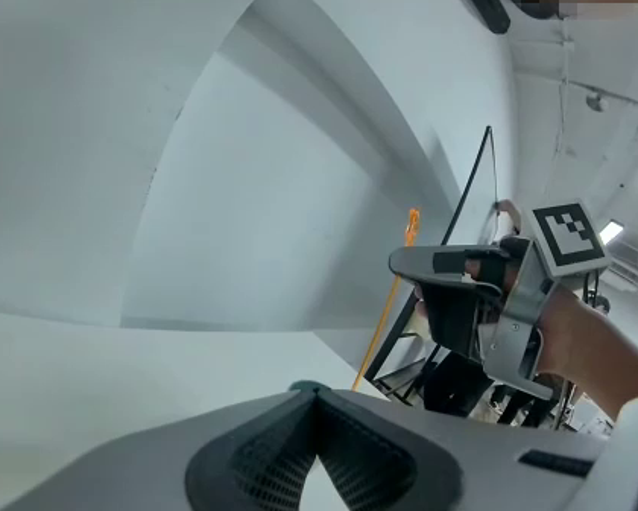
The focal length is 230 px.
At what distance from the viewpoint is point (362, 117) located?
0.73 metres

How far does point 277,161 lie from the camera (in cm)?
60.2

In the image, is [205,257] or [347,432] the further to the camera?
[205,257]

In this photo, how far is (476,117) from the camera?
103.1 cm

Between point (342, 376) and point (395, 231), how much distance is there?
81.2 cm

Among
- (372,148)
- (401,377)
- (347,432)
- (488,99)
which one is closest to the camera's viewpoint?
(347,432)

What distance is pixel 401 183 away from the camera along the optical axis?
1008 millimetres

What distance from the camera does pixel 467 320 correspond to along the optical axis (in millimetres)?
189

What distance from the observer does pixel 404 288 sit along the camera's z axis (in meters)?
1.40

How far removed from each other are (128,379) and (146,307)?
0.32 meters

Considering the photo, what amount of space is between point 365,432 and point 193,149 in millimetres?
572

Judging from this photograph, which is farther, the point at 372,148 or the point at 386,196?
the point at 386,196

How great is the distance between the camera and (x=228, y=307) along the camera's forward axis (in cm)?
65.7

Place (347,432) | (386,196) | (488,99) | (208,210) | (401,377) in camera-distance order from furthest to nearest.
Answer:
(401,377) > (488,99) > (386,196) > (208,210) > (347,432)

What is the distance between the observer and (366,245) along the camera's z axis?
100.2 centimetres

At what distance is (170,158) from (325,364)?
0.59 metres

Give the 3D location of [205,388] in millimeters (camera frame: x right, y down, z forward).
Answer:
(-169, 196, 285)

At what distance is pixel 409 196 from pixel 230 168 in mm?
865

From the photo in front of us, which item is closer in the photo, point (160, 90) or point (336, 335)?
point (160, 90)

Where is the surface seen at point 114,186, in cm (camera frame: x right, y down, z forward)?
(-28.1, -10.4, 25.0)

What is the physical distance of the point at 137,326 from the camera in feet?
1.57

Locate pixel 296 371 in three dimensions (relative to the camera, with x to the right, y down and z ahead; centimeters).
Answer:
(-4.4, 24.0, 43.5)

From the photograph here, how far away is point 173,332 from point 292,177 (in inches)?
19.76
